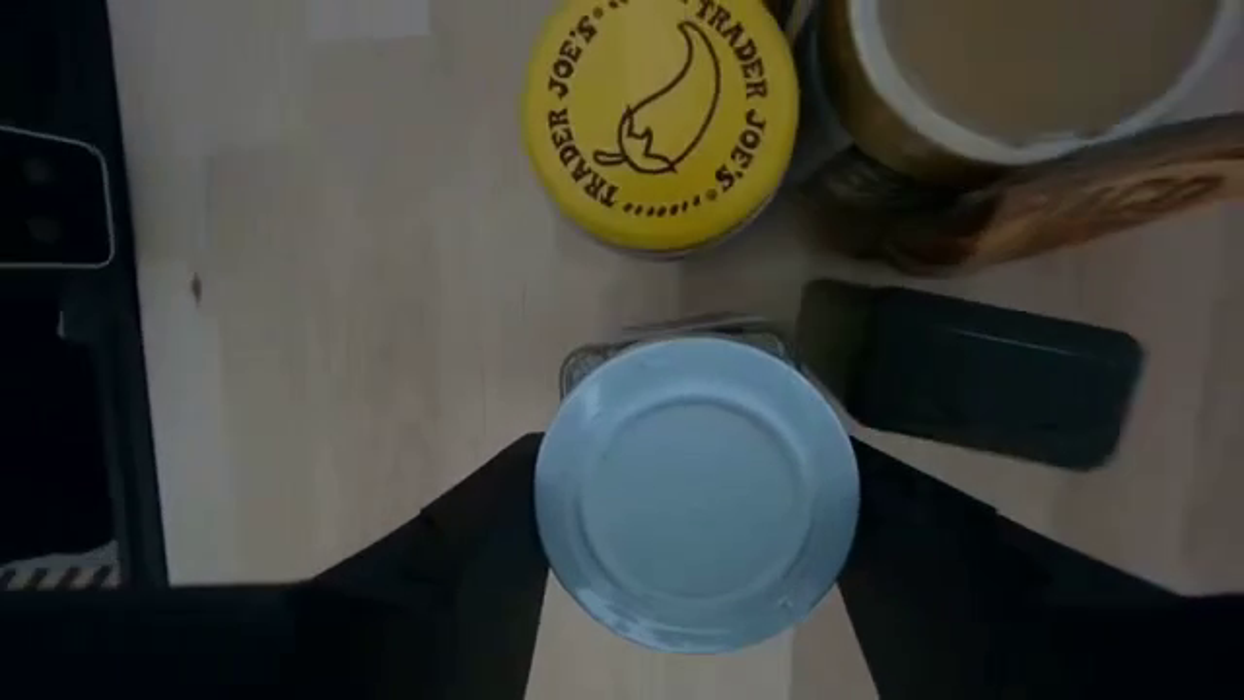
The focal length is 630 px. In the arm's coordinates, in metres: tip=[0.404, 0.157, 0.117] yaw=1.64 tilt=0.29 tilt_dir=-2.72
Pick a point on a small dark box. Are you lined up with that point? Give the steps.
Small dark box: pixel (970, 374)
Going straight down, the gripper lands at: (687, 459)
Gap right in the image ≈ 0.060 m
Gap up in the image ≈ 0.012 m
Image right, in the arm's axes = (cos(yaw), sin(yaw)) = (cos(1.64), sin(1.64)) = (-0.069, 0.998)
Image up, in the arm's axes = (-sin(yaw), cos(yaw)) = (-0.998, -0.069)
Move = gap right × image right + gap up × image up = 0.060 × (-0.069, 0.998) + 0.012 × (-0.998, -0.069) = (-0.016, 0.059) m
Target = tip + move = (0.404, 0.157) + (-0.016, 0.059) = (0.388, 0.216) m
Length of the move = √((-0.016)² + 0.059²) = 0.061 m
Lined up (within 0.02 m)? 0.061 ≥ 0.02, so no
